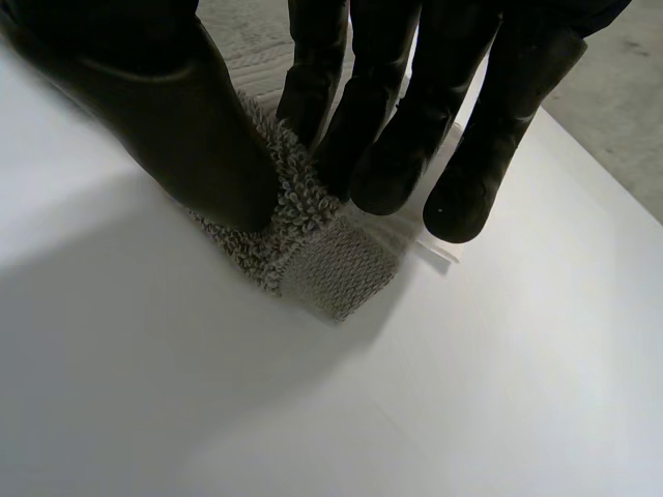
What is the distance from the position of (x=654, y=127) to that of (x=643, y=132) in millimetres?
10

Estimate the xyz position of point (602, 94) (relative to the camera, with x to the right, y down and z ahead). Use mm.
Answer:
(341, -187, 501)

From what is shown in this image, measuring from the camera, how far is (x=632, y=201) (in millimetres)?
510

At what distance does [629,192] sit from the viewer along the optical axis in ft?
1.728

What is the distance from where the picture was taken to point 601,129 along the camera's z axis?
0.516 m

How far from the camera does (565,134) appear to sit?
51.8 centimetres

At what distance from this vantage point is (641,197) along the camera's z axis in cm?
52.2

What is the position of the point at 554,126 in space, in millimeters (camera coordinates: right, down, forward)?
(286, -149, 510)

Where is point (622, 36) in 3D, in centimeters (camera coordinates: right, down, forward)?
(34.1, -24.2, 46.9)

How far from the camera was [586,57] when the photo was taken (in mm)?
494

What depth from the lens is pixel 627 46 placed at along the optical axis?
470 millimetres

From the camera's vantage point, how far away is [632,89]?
0.483 meters

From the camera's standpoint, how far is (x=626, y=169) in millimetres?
518
